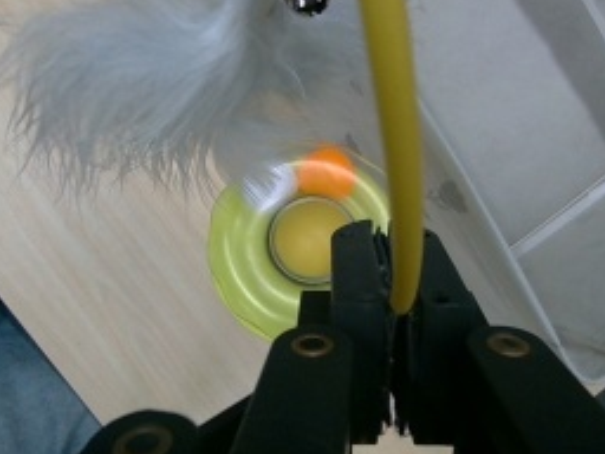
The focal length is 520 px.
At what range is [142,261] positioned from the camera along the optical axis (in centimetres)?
41.2

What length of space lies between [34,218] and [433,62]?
344mm

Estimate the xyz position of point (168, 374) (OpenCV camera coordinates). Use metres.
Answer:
(-0.106, 0.118, 0.415)

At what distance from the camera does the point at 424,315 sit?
0.08 m

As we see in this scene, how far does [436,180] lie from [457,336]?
185 mm

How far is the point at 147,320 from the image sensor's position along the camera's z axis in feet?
1.35

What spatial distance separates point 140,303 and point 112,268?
3.5cm

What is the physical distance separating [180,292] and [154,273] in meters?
0.03

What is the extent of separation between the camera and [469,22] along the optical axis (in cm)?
43.4

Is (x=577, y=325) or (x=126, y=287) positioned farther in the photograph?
(x=126, y=287)

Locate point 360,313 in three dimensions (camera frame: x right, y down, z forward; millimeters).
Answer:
(9, 14, 82)

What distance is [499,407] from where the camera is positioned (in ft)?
0.20

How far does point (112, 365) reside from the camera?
411mm

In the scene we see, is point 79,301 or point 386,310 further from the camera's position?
point 79,301

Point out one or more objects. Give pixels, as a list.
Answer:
- yellow wand (391, 114)

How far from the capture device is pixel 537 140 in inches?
17.41

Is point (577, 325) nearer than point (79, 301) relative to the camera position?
Yes

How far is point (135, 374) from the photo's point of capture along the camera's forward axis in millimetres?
413
